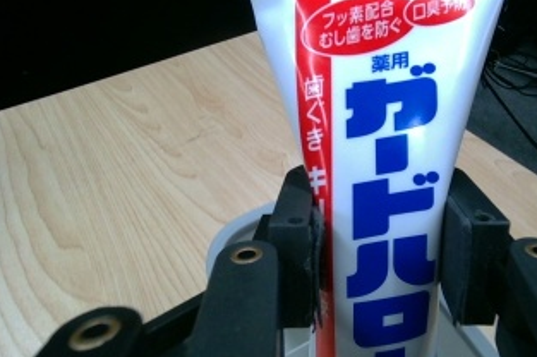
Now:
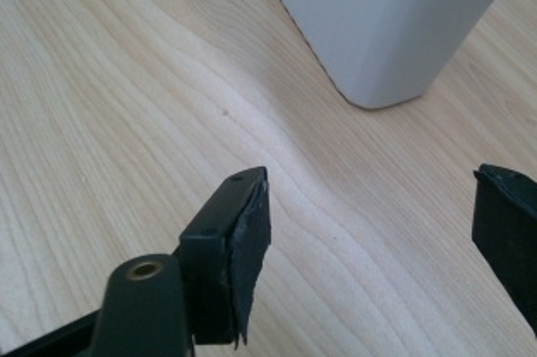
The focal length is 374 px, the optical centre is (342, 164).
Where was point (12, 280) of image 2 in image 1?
out of view
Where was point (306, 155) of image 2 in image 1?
out of view
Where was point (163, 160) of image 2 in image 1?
out of view
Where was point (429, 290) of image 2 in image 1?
out of view
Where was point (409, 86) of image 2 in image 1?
out of view
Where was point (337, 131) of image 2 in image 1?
out of view
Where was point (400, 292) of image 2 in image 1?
out of view
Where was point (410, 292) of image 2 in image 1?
out of view
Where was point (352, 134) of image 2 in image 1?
out of view
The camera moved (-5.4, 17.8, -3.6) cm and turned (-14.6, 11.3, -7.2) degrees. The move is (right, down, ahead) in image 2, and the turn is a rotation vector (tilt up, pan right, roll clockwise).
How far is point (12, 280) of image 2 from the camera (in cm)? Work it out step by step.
In image 1: out of view, so can't triangulate
Depth by eye: about 14.4 cm
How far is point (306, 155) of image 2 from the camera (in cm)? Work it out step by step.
In image 1: out of view, so can't triangulate
Depth by eye: about 20.7 cm
